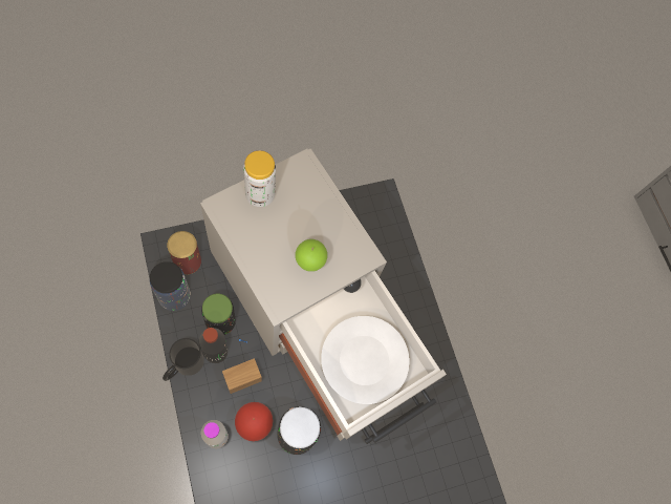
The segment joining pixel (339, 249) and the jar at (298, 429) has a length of 0.38 m.
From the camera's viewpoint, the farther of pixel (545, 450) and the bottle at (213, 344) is pixel (545, 450).
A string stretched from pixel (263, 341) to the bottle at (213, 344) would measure 0.18 m.
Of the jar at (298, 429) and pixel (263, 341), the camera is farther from pixel (263, 341).
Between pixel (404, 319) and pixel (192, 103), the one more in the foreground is pixel (404, 319).
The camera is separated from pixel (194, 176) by 2.62 m.
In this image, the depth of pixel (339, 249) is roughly 1.35 m.
